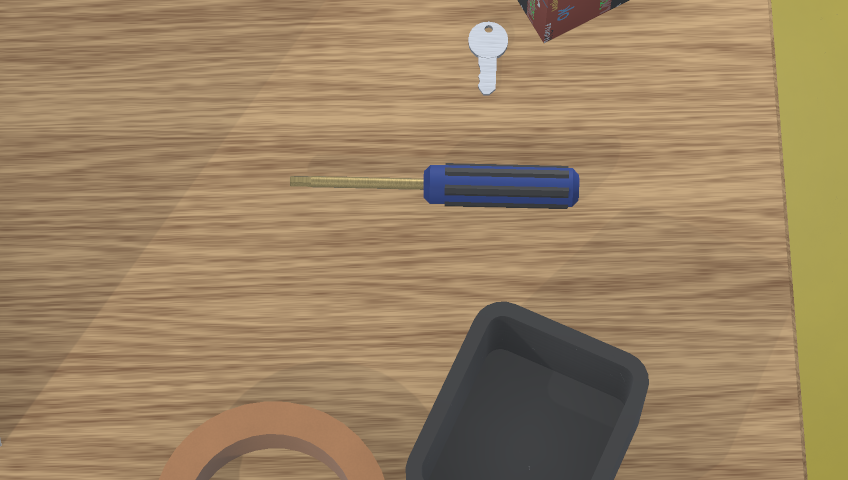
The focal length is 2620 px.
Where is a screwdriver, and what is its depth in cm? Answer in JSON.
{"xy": [474, 185], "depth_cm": 122.1}
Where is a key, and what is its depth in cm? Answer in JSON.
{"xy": [487, 52], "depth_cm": 126.1}
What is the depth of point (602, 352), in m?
1.158
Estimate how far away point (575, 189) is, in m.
1.222
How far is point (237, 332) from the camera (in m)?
1.216
